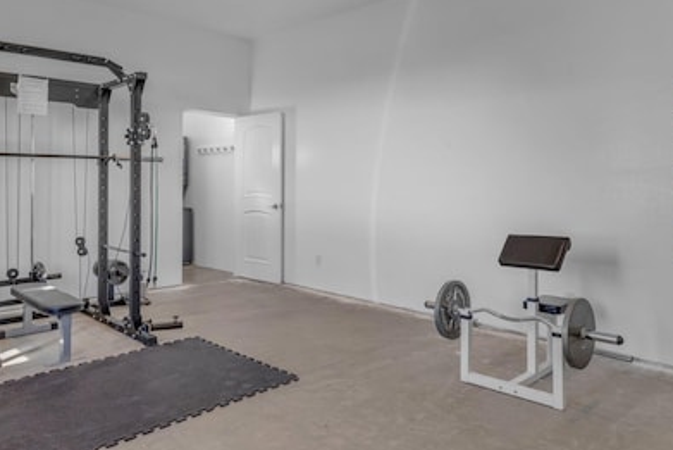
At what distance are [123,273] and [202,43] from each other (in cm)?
287

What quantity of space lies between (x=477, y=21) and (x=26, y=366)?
4.20 metres

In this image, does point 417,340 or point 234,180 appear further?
point 234,180

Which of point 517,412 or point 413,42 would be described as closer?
point 517,412

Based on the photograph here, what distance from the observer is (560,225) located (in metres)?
3.97

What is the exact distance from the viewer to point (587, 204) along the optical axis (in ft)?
12.5

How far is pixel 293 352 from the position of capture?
12.5 feet

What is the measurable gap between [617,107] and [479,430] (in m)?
2.41

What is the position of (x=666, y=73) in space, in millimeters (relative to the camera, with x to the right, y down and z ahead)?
(2161, -994, 3419)

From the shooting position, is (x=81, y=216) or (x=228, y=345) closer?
(x=228, y=345)

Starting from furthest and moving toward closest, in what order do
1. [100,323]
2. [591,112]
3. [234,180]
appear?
[234,180]
[100,323]
[591,112]

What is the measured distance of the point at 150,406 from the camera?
2.91 m

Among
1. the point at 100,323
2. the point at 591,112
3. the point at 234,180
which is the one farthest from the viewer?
the point at 234,180

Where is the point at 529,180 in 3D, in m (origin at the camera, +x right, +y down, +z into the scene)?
(1.50, -0.35, 4.12)

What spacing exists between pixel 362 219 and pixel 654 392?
291 cm

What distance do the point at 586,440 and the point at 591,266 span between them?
1589mm

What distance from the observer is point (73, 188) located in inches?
205

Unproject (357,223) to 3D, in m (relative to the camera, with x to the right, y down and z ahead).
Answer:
(0.21, -0.03, 5.42)

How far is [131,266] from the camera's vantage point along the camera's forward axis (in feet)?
13.7

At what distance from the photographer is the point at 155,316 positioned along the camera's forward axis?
4.81m

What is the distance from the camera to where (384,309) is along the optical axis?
16.7 ft

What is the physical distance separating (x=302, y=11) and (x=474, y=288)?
3.26 metres

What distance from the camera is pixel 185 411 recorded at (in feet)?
9.35
